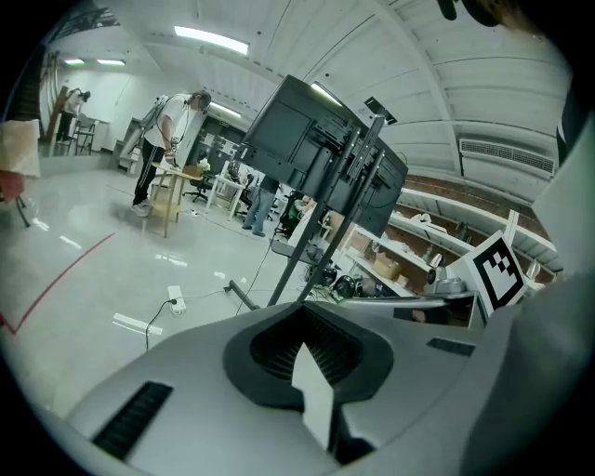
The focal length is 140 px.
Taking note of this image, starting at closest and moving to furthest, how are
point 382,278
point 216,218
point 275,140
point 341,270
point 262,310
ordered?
point 262,310 → point 275,140 → point 382,278 → point 216,218 → point 341,270

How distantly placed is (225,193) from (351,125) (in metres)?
3.492

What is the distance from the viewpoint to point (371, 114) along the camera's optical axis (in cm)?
194.6

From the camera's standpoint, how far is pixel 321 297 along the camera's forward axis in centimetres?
173.3

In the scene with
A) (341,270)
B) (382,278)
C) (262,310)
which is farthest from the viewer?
(341,270)

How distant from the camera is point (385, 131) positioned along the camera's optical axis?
6.390 ft

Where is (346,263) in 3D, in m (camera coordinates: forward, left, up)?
(2.906, -1.013, -0.606)

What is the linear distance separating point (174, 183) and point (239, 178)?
4.970 ft

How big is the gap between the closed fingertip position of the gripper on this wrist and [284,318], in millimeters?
35

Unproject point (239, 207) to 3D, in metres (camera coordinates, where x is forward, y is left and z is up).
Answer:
(3.440, 1.545, 0.717)

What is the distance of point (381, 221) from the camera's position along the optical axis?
3.379 feet

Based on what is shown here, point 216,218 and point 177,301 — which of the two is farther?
point 216,218

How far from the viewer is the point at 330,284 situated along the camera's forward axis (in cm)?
187.8

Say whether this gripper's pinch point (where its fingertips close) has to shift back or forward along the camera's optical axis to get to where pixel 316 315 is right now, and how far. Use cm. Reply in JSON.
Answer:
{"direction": "back", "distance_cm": 2.4}

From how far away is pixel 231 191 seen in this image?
339.2 centimetres

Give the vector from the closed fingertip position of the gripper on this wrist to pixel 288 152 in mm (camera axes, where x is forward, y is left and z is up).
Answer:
(637, 69, 533)

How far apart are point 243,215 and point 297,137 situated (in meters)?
3.164

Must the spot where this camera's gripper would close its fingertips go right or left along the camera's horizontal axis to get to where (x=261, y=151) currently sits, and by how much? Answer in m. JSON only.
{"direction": "left", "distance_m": 0.213}

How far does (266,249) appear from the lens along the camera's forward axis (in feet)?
7.795

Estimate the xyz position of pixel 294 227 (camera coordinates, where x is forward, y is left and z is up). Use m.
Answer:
(3.443, 0.121, 0.202)

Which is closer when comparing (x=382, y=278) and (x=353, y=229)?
(x=382, y=278)

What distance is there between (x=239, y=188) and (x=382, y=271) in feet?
9.356

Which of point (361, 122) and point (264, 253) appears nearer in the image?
point (361, 122)

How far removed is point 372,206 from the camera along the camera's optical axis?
3.189 ft

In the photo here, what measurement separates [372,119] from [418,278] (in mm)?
2901

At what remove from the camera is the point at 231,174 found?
2.526 m

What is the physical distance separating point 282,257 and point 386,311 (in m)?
2.323
